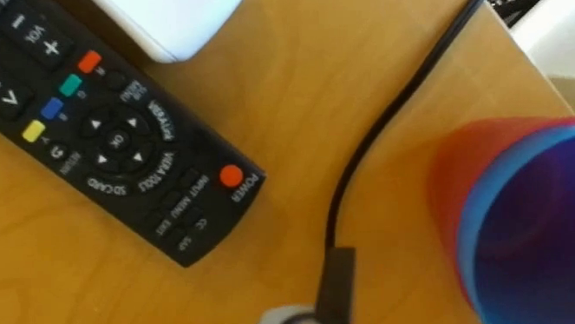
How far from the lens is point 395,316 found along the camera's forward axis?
0.944 ft

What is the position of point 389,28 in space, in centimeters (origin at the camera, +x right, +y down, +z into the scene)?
(4.2, -5.5, 26.2)

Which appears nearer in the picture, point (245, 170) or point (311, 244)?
point (245, 170)

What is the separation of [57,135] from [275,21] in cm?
9.2

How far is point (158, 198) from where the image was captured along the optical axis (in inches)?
9.80

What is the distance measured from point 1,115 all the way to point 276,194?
105 millimetres

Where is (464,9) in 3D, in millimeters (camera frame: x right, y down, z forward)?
(73, -62, 259)

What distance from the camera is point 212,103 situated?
26.7cm

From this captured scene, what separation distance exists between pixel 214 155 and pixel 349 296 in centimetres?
12.3

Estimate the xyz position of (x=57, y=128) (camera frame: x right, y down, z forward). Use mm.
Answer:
(-81, -11, 243)

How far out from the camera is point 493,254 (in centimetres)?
28.0

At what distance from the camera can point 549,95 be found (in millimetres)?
270

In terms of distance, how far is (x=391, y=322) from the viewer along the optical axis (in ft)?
0.945

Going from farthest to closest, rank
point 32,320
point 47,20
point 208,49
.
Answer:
point 32,320, point 208,49, point 47,20

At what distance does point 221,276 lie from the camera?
283 millimetres

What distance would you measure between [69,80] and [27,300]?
104mm

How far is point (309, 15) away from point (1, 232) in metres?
0.153

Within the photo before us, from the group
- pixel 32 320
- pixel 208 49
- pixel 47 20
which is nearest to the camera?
pixel 47 20

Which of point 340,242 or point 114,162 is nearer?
point 114,162

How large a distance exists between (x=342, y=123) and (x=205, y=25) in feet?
0.227

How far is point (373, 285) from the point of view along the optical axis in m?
0.284

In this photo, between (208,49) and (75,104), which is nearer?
(75,104)

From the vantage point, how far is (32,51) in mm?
236
